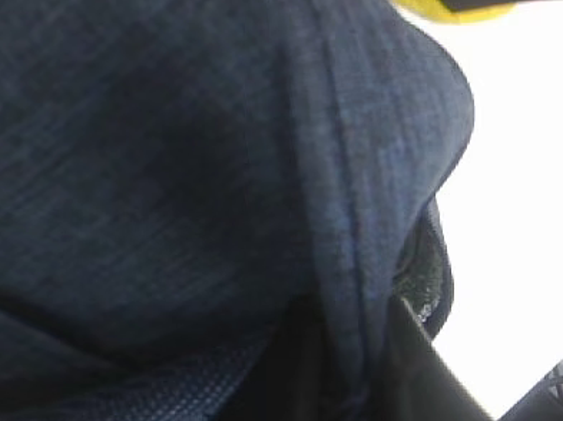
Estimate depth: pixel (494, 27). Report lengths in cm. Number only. 33.7
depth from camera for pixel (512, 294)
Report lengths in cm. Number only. 35.7
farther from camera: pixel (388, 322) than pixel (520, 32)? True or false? false
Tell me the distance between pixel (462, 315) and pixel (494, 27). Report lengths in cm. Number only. 14.4
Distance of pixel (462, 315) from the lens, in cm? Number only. 34.9
